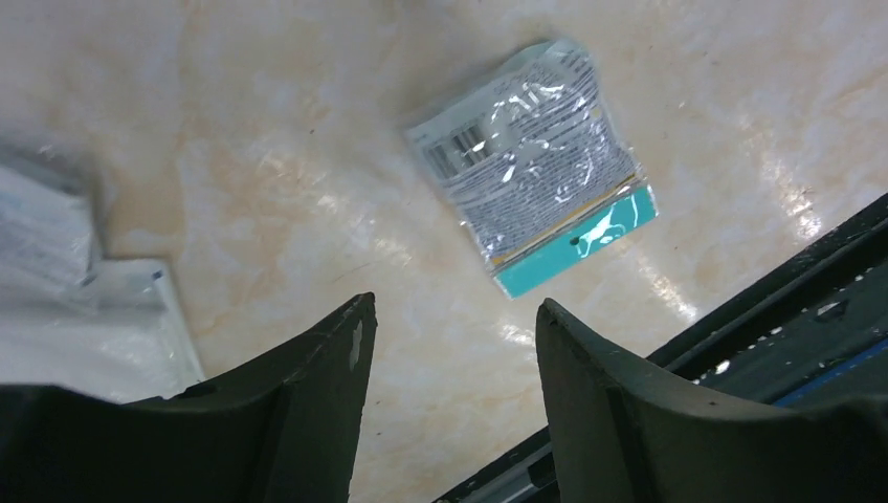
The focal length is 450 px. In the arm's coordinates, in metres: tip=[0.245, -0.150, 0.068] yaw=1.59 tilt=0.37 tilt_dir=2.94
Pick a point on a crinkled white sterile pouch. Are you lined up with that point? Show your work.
Crinkled white sterile pouch: at (534, 170)
Going straight down, the gripper lands at: (440, 232)
Error right in the picture ≈ 0.037 m
Error up in the picture ≈ 0.031 m
Picture right, in the arm's axes = (cos(yaw), sin(yaw)) = (cos(1.59), sin(1.59)) = (-0.019, 1.000)
Picture up, in the arm's axes = (-sin(yaw), cos(yaw)) = (-1.000, -0.019)
Move = error right × picture right + error up × picture up = 0.037 × (-0.019, 1.000) + 0.031 × (-1.000, -0.019) = (-0.032, 0.036) m
Goal = tip + move = (0.245, -0.150) + (-0.032, 0.036) = (0.213, -0.114) m
Length of the move = √((-0.032)² + 0.036²) = 0.048 m
Lined up (within 0.02 m)? 0.048 ≥ 0.02, so no
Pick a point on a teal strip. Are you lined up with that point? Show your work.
Teal strip: at (630, 212)
Going straight down, the gripper lands at: (440, 232)
Error right in the picture ≈ 0.085 m
Error up in the picture ≈ 0.006 m
Picture right, in the arm's axes = (cos(yaw), sin(yaw)) = (cos(1.59), sin(1.59)) = (-0.019, 1.000)
Picture up, in the arm's axes = (-sin(yaw), cos(yaw)) = (-1.000, -0.019)
Move = error right × picture right + error up × picture up = 0.085 × (-0.019, 1.000) + 0.006 × (-1.000, -0.019) = (-0.008, 0.085) m
Goal = tip + move = (0.245, -0.150) + (-0.008, 0.085) = (0.237, -0.065) m
Length of the move = √((-0.008)² + 0.085²) = 0.085 m
Lined up (within 0.02 m)? 0.085 ≥ 0.02, so no
